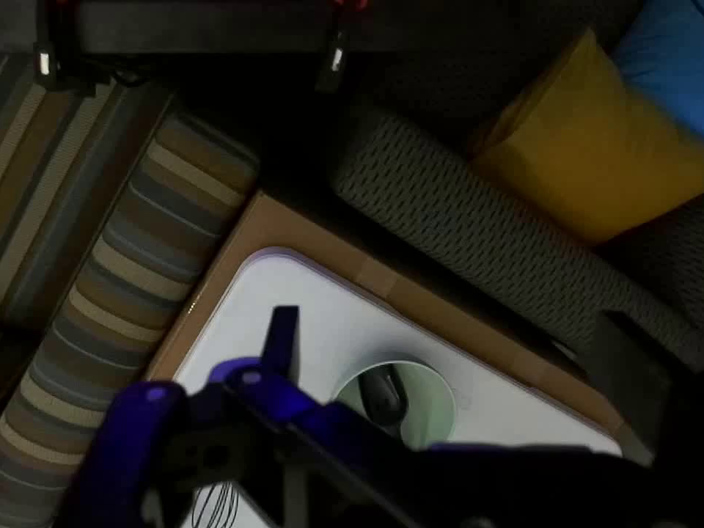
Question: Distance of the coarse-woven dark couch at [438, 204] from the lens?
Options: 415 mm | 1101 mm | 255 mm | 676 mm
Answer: 676 mm

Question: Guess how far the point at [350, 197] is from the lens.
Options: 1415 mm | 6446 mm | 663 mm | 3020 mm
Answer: 663 mm

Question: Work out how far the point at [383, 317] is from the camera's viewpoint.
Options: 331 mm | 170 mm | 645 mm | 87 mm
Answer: 645 mm

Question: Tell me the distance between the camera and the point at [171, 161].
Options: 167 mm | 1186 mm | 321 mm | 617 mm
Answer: 617 mm

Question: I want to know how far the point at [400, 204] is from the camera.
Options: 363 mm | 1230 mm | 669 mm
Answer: 669 mm

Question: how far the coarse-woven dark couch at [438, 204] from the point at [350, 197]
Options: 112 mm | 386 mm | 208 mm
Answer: 112 mm

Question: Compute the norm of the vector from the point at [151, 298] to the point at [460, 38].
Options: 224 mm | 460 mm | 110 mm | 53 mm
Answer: 460 mm

